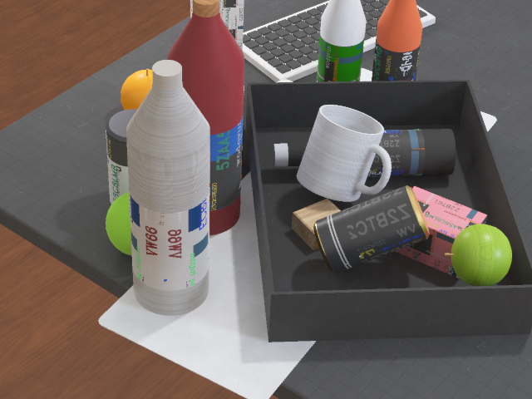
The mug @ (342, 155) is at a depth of 1.50 meters.
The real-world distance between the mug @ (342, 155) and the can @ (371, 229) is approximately 0.12 meters.
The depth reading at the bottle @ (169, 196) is 1.32 meters.
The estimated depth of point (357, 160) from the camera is 1.51 meters.
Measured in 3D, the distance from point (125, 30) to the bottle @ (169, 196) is 2.34 meters.
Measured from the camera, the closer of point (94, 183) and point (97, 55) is point (94, 183).
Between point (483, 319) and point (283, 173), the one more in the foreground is point (483, 319).
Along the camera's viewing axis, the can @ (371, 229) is 1.42 meters out.
